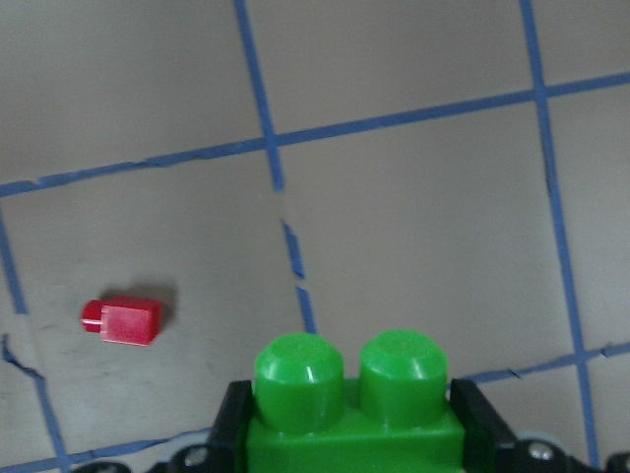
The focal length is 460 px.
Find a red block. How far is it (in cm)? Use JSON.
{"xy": [123, 319], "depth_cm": 36.1}
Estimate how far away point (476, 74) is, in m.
0.391
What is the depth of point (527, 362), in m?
0.418
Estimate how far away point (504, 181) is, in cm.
40.2
